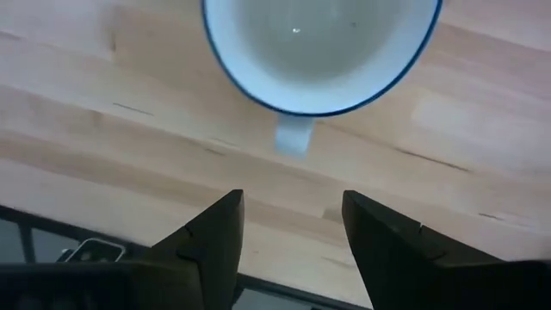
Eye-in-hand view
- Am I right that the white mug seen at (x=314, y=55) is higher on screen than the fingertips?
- yes
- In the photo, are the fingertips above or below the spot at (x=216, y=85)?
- below
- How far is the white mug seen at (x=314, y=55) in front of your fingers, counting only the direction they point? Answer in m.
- 0.118 metres
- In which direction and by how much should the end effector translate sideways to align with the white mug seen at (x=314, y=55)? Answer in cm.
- 1.9 centimetres to the right
